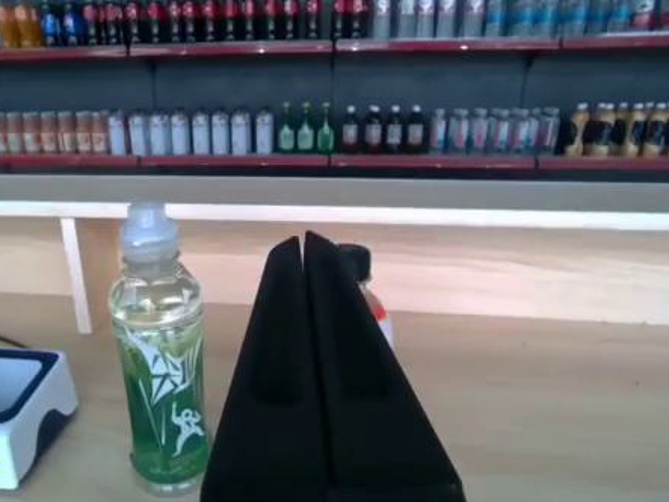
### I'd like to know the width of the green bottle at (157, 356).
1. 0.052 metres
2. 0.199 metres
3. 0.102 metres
1

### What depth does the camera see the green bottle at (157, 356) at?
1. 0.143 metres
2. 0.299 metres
2

